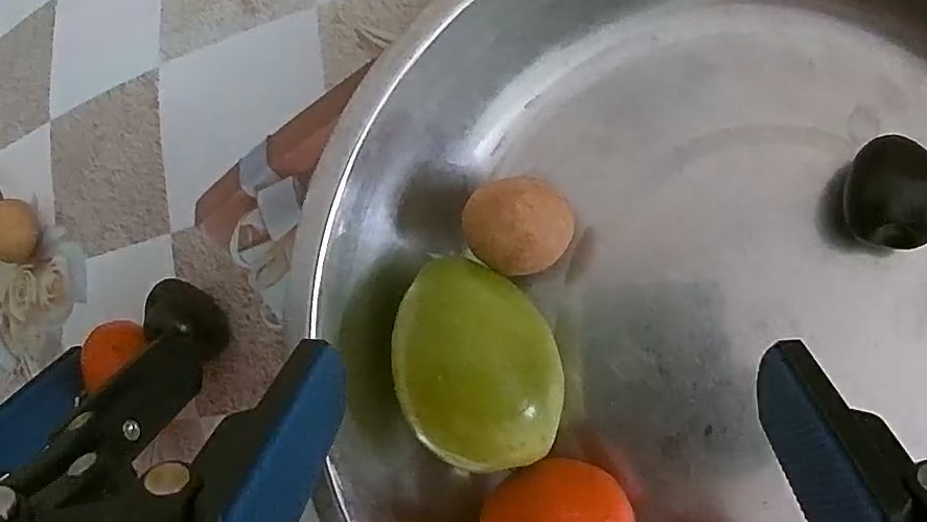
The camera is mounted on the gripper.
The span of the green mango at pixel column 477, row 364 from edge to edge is 38mm.
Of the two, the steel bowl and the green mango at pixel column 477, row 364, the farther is the steel bowl.
